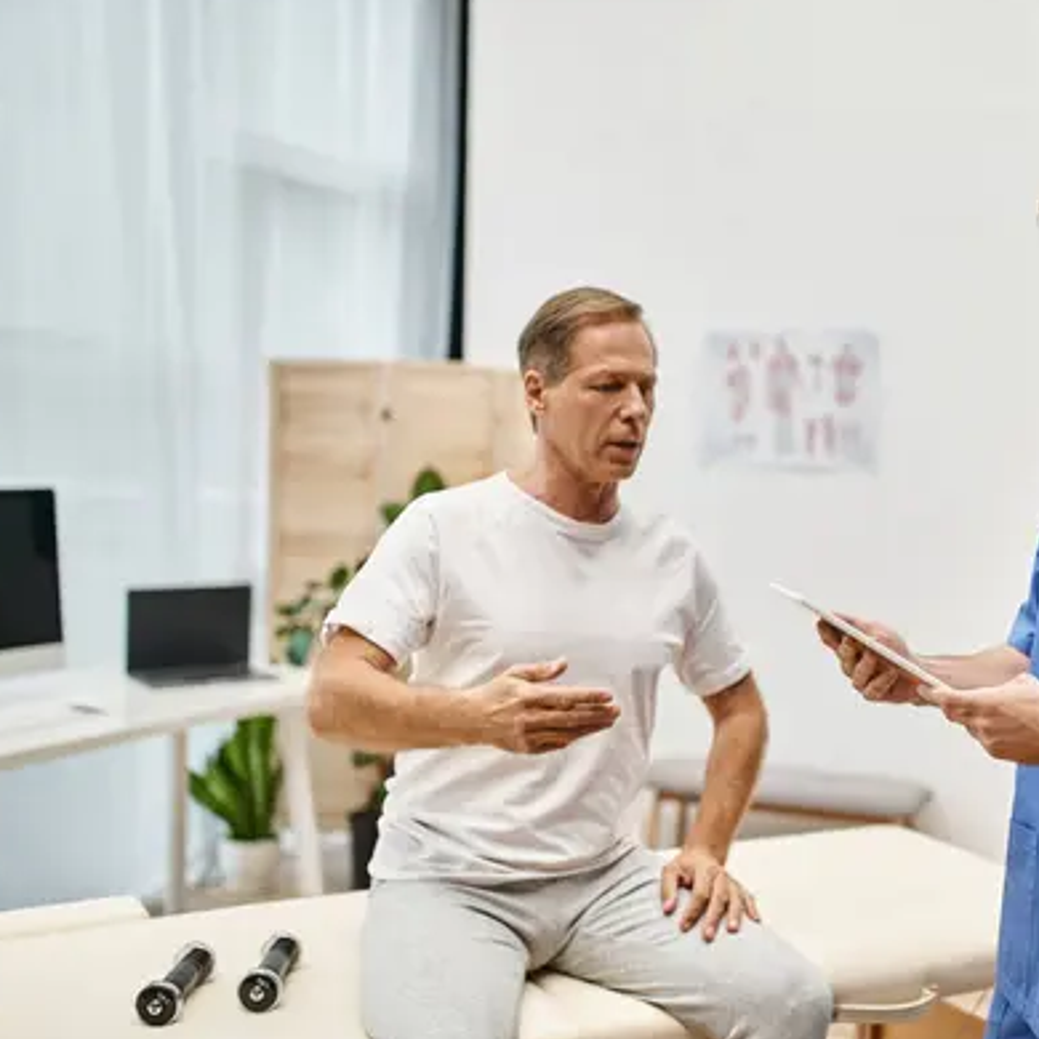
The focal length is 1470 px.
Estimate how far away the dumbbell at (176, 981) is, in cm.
183.0
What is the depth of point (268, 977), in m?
1.846
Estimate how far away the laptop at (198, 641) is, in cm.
347.3
